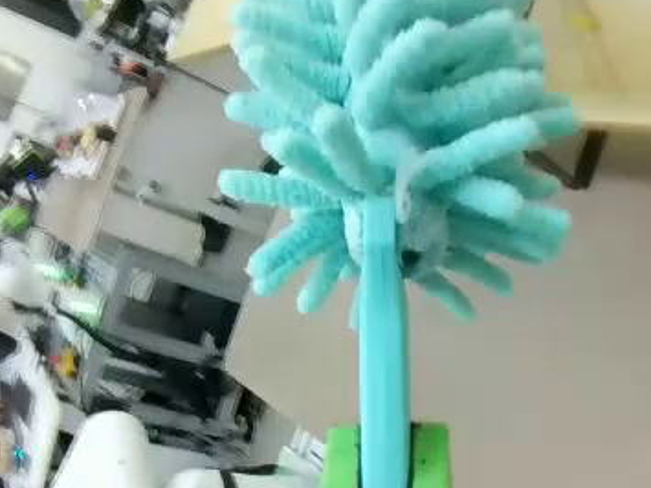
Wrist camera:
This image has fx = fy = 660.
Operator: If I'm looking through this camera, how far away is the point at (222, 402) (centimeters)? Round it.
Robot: 256 centimeters
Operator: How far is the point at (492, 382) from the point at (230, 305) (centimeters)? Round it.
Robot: 207 centimeters
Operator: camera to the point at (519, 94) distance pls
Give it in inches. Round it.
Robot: 6 inches
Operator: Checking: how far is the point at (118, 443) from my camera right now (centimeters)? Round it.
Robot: 88 centimeters
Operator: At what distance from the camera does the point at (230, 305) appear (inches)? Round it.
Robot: 105 inches
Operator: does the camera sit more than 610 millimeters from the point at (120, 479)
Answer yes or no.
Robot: yes
